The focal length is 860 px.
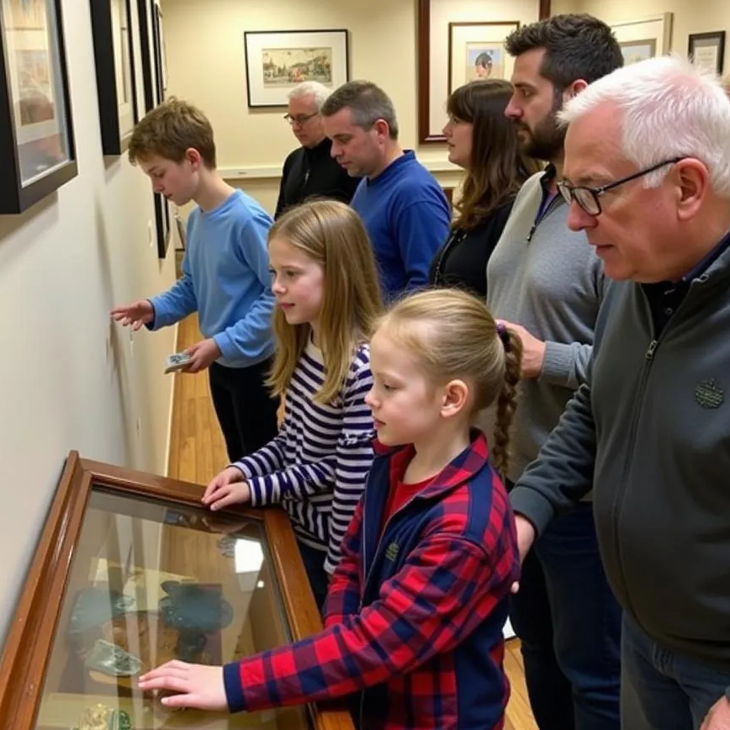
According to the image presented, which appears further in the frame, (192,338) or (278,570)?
(192,338)

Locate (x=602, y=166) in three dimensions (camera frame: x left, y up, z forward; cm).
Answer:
(-30, 25, 108)

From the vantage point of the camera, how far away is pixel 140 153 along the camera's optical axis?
2.39m

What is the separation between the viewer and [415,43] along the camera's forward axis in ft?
25.1

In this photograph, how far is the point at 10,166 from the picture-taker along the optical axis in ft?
3.34

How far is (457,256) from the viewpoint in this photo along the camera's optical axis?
7.13ft

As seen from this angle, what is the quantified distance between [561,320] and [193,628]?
89cm

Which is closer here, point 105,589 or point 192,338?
point 105,589

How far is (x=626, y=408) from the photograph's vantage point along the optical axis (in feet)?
4.07

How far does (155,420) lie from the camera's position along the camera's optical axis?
349 cm

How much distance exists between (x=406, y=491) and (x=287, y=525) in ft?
1.27

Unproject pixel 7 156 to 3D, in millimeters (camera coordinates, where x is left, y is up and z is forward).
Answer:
(422, 247, 1013)

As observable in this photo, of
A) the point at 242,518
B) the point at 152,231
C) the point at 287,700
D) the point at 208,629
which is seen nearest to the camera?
the point at 287,700

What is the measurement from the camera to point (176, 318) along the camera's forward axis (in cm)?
264

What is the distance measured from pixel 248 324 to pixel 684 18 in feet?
17.6

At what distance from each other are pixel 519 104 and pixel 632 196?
779mm

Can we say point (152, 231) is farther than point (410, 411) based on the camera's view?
Yes

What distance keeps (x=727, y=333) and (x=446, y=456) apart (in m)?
0.41

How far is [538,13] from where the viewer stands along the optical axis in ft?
25.8

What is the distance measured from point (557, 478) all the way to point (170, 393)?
353 centimetres

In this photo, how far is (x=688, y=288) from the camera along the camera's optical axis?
111 centimetres

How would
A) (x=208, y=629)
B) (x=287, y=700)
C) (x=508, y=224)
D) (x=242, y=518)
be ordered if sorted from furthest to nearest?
(x=508, y=224) > (x=242, y=518) > (x=208, y=629) > (x=287, y=700)

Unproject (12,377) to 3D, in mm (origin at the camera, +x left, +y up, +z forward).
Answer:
(457, -16, 1119)
